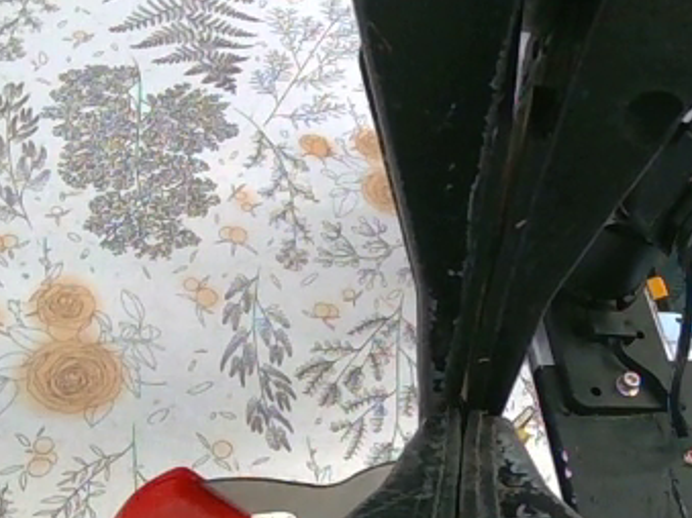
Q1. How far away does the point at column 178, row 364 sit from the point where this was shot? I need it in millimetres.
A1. 444

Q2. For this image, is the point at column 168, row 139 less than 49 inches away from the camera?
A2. yes

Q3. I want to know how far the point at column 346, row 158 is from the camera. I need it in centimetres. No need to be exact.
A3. 56

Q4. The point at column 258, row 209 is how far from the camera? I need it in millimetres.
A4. 522

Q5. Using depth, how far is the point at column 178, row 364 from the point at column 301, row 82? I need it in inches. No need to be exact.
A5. 9

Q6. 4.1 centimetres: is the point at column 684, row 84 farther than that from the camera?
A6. yes

